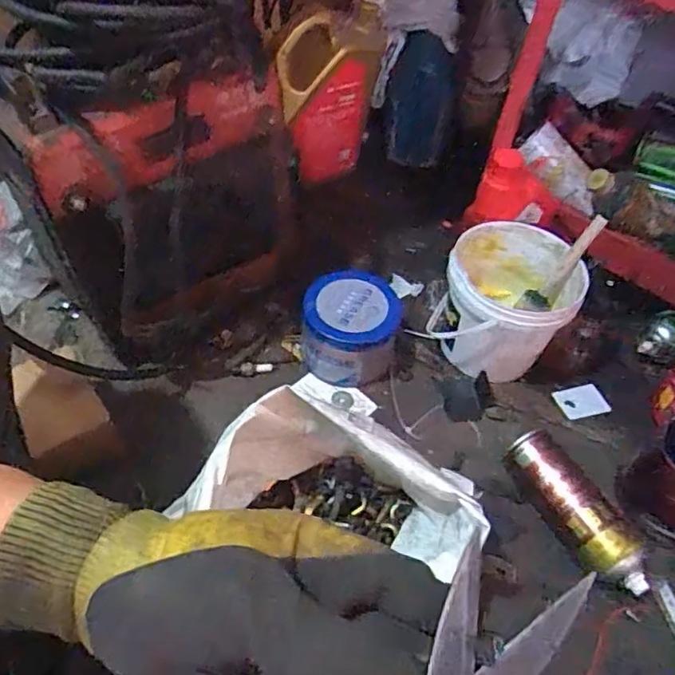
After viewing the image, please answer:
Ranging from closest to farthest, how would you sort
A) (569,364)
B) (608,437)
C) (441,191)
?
(608,437) → (569,364) → (441,191)

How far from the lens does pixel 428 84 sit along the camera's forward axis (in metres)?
0.902

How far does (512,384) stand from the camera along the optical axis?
0.786m

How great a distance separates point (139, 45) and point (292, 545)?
1.481 ft

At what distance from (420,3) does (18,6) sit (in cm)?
58.2

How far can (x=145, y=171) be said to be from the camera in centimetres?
62.1

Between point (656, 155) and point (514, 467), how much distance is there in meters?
0.540

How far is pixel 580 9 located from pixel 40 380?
80.5 centimetres

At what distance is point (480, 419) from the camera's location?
75.9cm

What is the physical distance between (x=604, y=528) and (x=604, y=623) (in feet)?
0.318

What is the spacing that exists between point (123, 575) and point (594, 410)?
0.681 meters

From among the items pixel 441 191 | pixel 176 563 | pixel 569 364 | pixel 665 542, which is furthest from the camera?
pixel 441 191

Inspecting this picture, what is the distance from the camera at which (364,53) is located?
83.5 cm

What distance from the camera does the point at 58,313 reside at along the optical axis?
0.801m

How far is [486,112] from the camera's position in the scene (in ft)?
2.910

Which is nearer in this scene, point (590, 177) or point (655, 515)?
point (655, 515)

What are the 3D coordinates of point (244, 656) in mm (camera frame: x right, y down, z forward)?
(-37, 127, 235)

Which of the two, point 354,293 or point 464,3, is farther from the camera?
point 464,3

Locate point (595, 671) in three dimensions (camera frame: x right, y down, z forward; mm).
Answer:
(253, 328, 579)

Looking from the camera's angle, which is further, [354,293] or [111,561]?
[354,293]

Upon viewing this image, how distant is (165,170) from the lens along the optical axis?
62.9 centimetres

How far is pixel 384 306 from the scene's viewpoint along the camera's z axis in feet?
2.471

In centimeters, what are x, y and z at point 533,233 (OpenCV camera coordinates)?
(25.6, -13.6, 77.0)
